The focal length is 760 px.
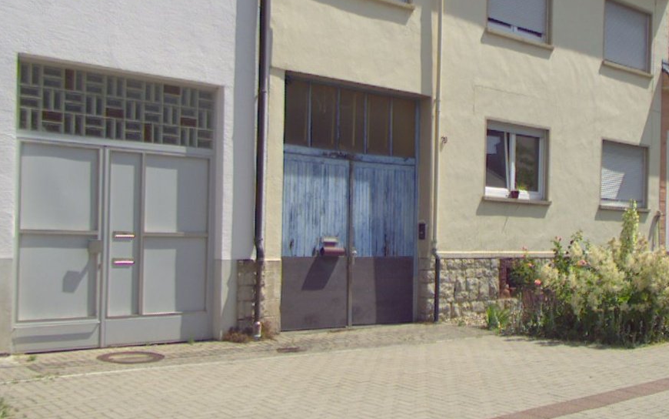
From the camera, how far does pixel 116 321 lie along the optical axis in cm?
944

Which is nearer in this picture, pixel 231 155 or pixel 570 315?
pixel 231 155

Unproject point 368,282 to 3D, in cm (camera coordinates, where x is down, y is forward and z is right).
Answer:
(110, 1193, 54)

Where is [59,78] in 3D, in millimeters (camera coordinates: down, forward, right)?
(-1471, 9113, -3223)

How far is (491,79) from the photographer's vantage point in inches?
524

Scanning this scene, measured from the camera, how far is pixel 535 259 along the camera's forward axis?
13132mm

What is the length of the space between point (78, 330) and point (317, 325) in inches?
140

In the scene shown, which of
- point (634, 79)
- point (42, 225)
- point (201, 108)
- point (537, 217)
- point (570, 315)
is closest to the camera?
point (42, 225)

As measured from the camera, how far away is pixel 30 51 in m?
8.69

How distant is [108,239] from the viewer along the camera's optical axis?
9.40 meters

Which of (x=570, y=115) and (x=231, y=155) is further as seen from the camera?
(x=570, y=115)

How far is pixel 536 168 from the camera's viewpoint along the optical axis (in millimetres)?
14613

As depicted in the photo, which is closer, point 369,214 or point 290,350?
point 290,350

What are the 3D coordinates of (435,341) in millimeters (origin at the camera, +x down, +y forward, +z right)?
(1699, 10103, 1350)

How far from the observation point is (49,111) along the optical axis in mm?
8996

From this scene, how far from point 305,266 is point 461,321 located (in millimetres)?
2777

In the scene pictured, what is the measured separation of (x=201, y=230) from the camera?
10.1m

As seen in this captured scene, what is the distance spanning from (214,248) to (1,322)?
111 inches

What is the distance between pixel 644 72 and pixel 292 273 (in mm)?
9734

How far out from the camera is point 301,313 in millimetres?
11125

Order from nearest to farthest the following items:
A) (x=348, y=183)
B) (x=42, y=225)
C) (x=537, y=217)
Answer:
(x=42, y=225) → (x=348, y=183) → (x=537, y=217)

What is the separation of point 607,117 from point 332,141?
270 inches

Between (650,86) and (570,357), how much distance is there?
9800mm
